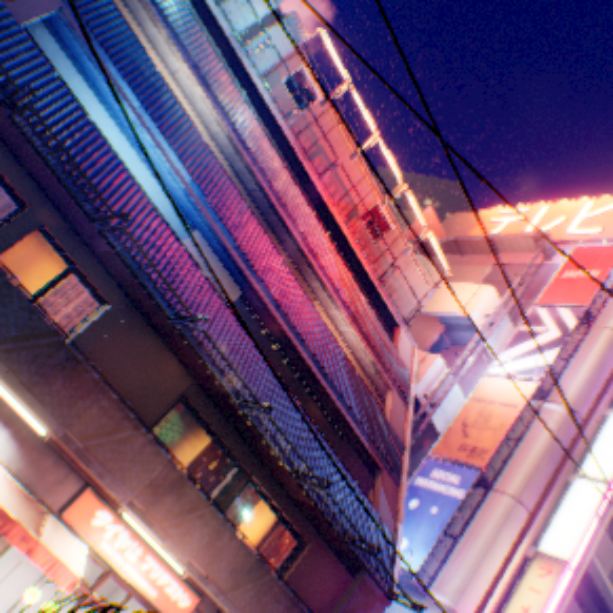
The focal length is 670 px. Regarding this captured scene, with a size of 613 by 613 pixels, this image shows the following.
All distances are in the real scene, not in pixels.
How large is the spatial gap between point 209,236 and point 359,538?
28.6ft

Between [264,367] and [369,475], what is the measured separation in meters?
7.28

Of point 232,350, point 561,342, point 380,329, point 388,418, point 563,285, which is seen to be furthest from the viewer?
point 563,285

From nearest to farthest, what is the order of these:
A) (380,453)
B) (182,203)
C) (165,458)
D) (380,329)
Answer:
(165,458), (182,203), (380,453), (380,329)

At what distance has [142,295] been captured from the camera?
47.9 feet

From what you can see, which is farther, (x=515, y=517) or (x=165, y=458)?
(x=515, y=517)

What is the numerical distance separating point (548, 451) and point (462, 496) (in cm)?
391

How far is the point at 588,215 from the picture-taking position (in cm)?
3505

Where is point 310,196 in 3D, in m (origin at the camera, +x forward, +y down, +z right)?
(25.19, -4.09, 0.25)

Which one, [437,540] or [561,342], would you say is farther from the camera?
[561,342]

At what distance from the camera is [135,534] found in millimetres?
15090

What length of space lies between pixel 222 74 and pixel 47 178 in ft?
28.5

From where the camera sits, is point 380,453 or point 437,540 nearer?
point 380,453

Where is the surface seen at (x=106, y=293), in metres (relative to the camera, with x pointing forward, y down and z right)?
(14.86, -0.27, -4.23)

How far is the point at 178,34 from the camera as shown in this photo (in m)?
18.8

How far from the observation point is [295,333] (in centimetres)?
1893

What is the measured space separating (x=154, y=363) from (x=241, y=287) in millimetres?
4161

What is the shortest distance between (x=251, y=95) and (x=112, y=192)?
10.8m

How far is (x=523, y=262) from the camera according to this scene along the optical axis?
3527 cm

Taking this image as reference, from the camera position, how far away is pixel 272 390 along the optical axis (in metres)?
16.8

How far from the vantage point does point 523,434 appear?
2557 cm

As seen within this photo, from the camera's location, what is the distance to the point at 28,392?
12.7 m

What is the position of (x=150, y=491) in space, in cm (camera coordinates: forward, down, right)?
(1416, 380, -313)
